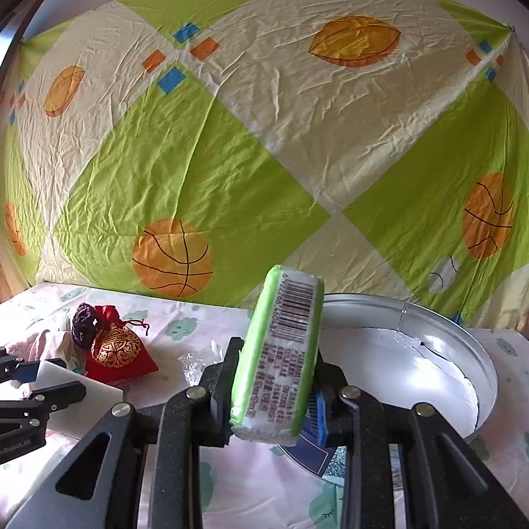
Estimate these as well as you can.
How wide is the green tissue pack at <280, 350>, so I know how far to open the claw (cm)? 2.7 cm
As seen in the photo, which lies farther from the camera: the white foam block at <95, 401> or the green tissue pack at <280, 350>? The white foam block is further away.
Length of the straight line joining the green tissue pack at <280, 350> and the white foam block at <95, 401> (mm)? 180 mm
